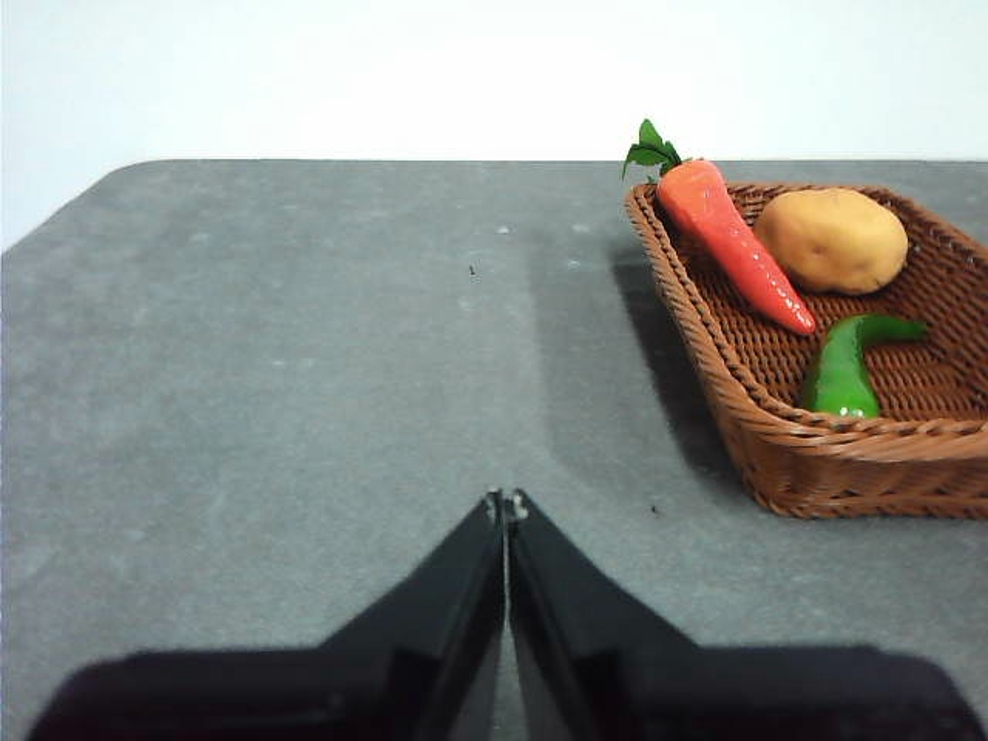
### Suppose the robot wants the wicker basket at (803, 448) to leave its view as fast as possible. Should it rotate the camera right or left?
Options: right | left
left

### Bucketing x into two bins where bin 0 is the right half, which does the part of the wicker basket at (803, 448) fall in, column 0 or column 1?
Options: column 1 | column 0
column 0

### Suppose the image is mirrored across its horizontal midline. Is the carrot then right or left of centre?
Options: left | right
right

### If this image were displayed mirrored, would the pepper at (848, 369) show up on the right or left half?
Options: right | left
left

